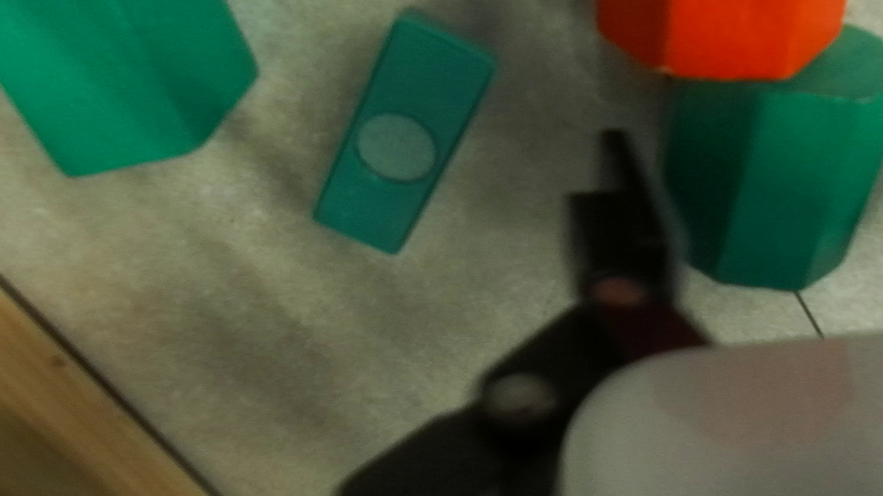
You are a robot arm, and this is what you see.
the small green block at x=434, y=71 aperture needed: 0.8 inches
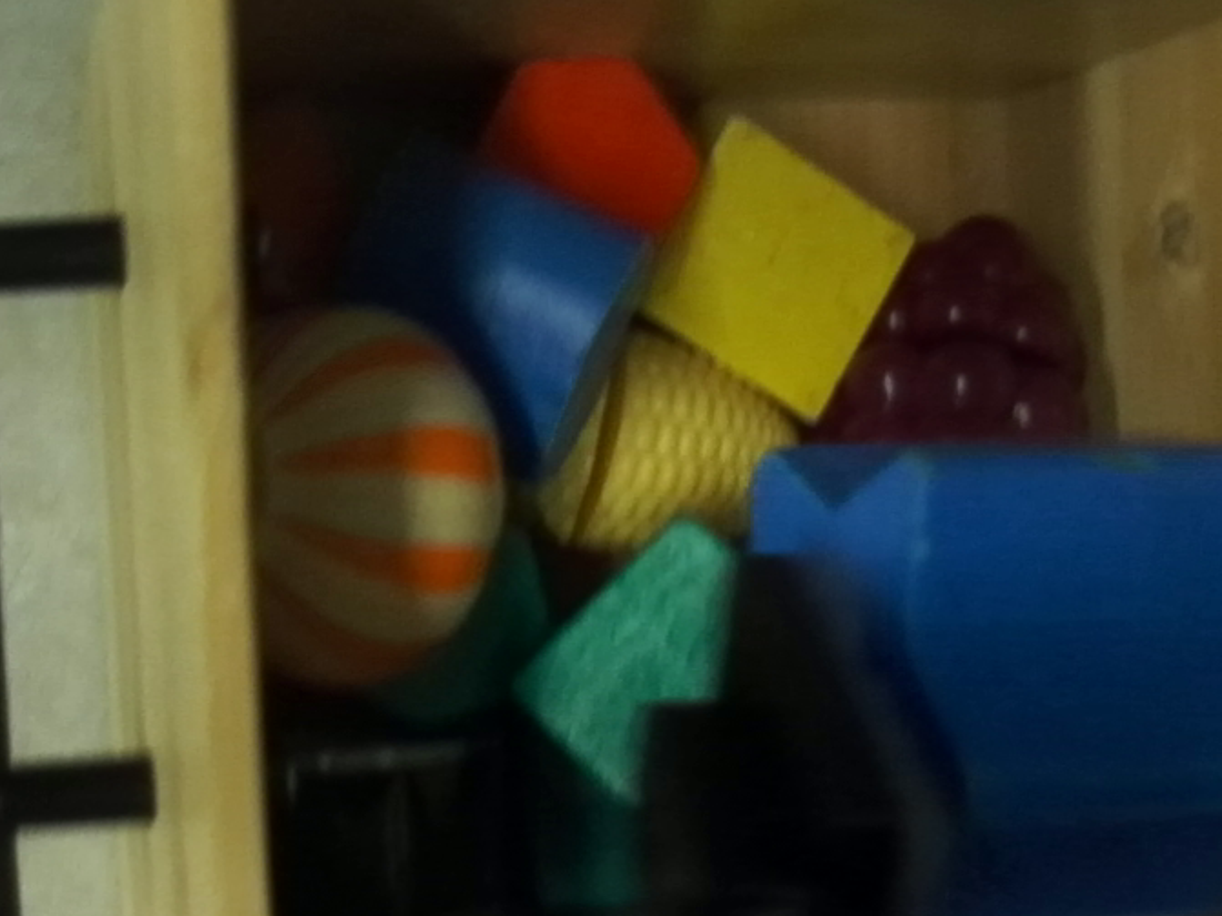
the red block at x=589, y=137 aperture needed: 1.3 inches
